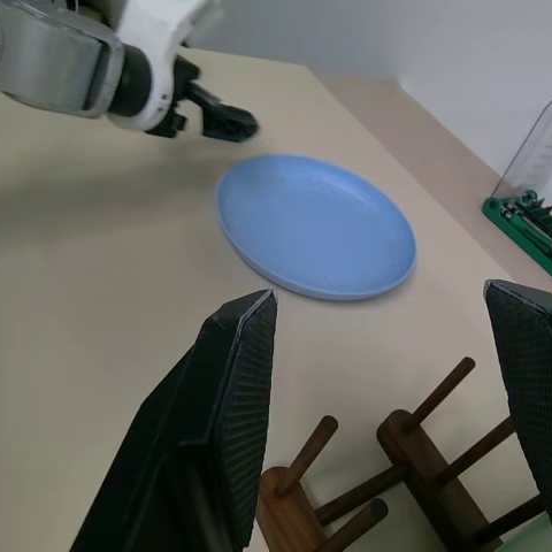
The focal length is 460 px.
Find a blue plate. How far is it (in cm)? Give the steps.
Pixel: (305, 221)
Edges: (216, 191), (413, 265)
Apparent span = sqrt((413 - 216)**2 + (265 - 191)**2) = 210 px
True span ~ 20.2 cm
Distance from the camera = focal length * true span / apparent span = 460 * 20.2 / 210 = 44.2 cm
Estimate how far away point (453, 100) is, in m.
0.732
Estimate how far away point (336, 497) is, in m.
0.275
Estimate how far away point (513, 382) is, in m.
0.089
